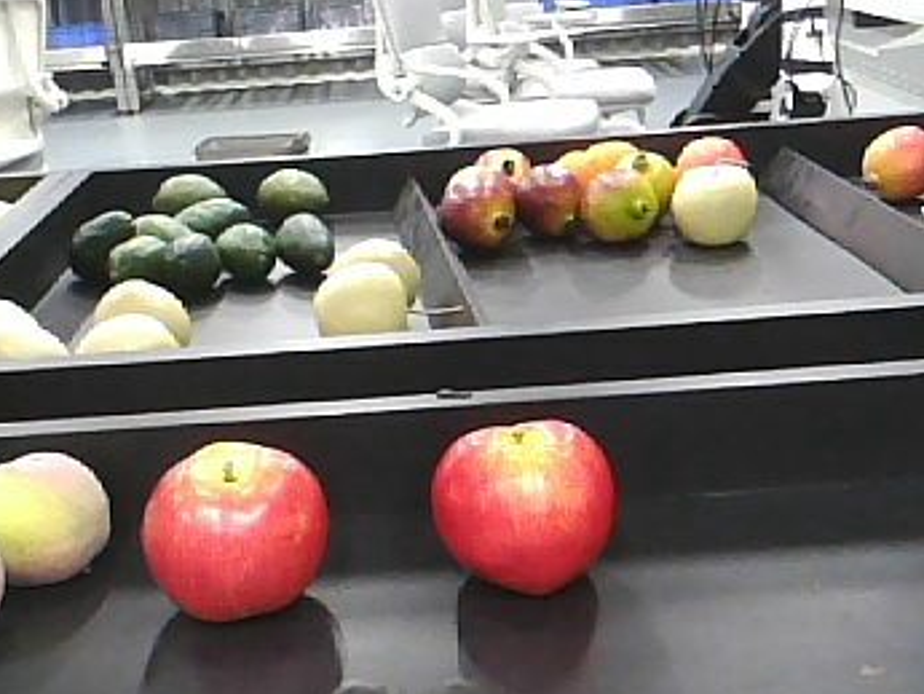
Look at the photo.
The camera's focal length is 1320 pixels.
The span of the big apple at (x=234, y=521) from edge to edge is 96 millimeters.
